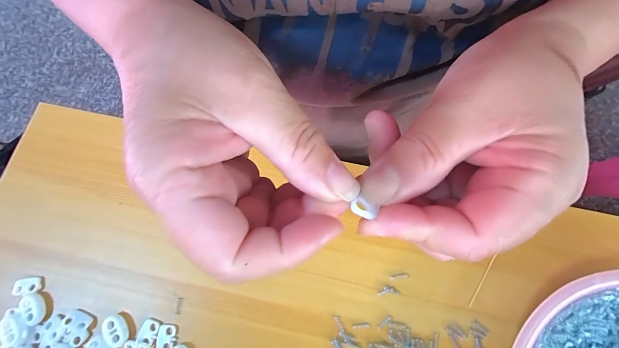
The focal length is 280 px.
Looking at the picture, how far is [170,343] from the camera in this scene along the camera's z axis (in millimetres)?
199

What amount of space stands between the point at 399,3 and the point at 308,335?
0.711ft

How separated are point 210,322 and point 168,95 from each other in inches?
7.06

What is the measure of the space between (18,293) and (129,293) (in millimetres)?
82

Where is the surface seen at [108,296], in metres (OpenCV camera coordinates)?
(-0.153, 0.093, 0.211)

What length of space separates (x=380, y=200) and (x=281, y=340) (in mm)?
149

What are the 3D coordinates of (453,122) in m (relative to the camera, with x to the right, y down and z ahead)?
(0.054, -0.019, 0.104)

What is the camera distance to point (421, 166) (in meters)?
0.107

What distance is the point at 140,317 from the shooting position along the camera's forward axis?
206mm

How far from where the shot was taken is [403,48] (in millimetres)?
185

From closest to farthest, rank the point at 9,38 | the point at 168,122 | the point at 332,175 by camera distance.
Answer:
the point at 168,122 < the point at 332,175 < the point at 9,38

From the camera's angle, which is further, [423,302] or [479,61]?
[423,302]

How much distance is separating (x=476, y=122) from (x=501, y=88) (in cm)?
1.5

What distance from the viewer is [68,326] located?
7.87 inches

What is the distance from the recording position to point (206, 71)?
92 mm

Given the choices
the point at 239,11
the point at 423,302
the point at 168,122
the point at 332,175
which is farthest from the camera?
the point at 423,302

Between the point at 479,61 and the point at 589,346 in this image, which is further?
the point at 589,346

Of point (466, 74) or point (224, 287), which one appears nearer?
point (466, 74)

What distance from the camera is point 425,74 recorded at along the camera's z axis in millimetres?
196

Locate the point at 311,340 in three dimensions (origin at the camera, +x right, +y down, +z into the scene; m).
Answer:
(0.002, 0.118, 0.199)

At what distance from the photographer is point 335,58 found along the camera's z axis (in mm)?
192

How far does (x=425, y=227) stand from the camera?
3.96 inches

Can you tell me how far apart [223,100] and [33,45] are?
4.289 ft
